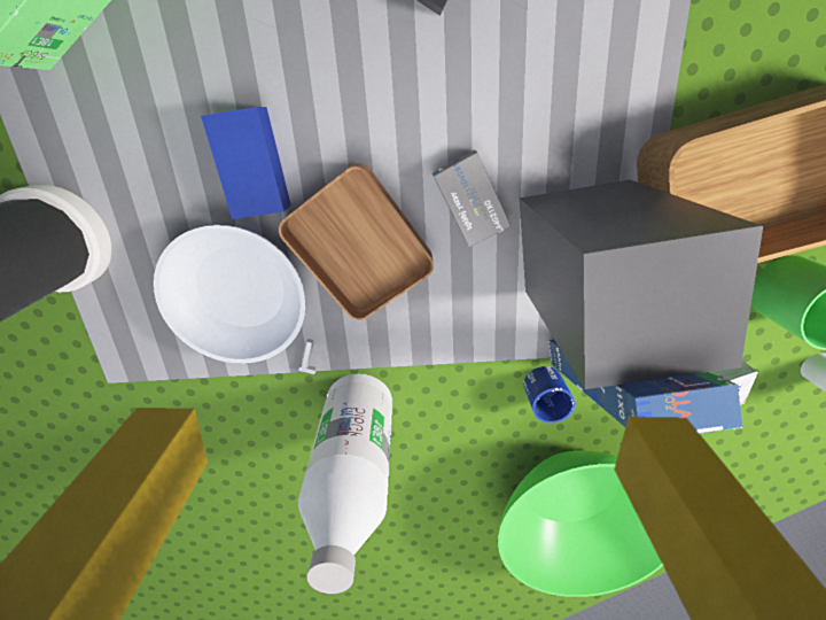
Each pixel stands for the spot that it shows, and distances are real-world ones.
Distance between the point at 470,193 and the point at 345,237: 11cm
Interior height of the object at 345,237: 2cm
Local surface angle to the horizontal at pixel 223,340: 47°
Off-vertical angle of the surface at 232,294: 90°
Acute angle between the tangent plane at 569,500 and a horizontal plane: 0°
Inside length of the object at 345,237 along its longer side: 11cm
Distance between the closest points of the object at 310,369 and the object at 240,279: 2cm
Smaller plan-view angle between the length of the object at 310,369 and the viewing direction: 17°
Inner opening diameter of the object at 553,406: 4cm
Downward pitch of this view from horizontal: 66°
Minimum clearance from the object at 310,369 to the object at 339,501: 2cm
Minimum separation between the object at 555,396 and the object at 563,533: 4cm
